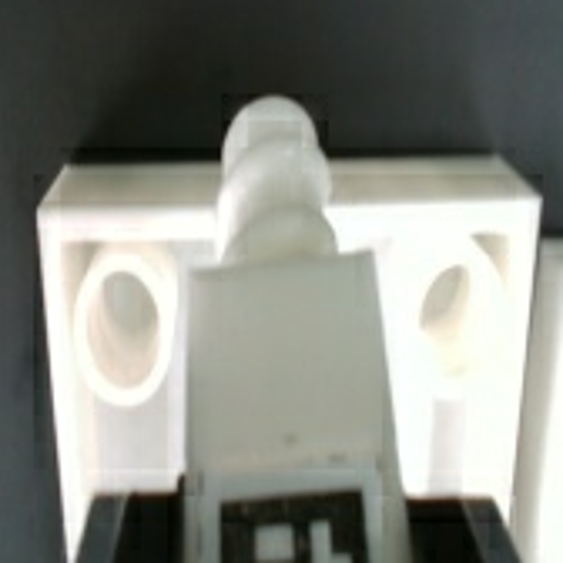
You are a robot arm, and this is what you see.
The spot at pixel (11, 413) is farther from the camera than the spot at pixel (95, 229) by 4.0cm.
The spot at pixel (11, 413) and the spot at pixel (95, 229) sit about 7.5cm from each other.
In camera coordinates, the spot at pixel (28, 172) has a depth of 19.3cm.
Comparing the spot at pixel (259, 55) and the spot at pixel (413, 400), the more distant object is the spot at pixel (413, 400).
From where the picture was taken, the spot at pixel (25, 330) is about 20.7cm away.
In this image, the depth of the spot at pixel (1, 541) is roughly 22.8cm.
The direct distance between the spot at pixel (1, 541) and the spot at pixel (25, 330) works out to 6.0cm.
